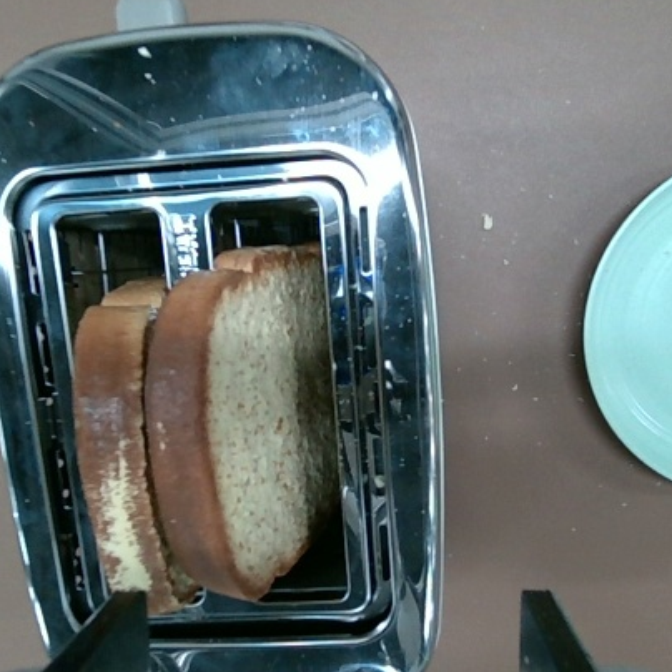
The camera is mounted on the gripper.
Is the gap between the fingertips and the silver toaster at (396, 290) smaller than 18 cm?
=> yep
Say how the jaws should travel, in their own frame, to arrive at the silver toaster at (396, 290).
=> right: 1.7 cm, up: 8.1 cm and forward: 4.9 cm
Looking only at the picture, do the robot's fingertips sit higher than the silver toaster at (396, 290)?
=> nope
